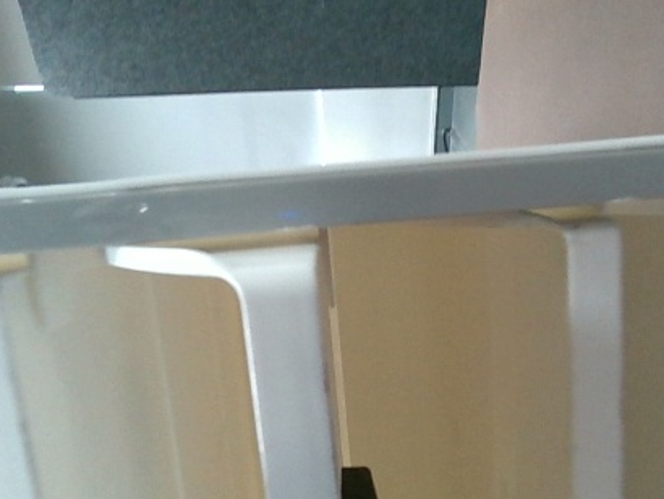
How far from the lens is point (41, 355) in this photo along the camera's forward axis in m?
0.145

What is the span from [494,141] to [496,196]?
429mm

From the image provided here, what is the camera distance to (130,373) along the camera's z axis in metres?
0.195

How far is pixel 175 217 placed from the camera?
127 millimetres

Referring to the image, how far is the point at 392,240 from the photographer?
0.255 metres

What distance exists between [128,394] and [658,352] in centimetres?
16.8

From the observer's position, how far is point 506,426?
0.203 metres

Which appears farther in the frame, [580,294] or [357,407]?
[357,407]

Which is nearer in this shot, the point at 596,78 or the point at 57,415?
the point at 57,415

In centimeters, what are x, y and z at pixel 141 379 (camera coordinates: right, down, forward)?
(-6.1, 4.2, 20.3)

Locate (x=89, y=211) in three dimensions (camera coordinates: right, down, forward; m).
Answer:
(-0.048, -0.007, 0.127)

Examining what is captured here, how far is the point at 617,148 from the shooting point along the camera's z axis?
12.6cm

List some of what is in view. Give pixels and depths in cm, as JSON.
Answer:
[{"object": "drawer", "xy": [368, 191], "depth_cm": 12.6}]

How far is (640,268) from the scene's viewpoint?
0.179 metres

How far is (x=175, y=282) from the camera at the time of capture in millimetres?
224

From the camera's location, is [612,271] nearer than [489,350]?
Yes

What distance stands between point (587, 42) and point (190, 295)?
0.261 m
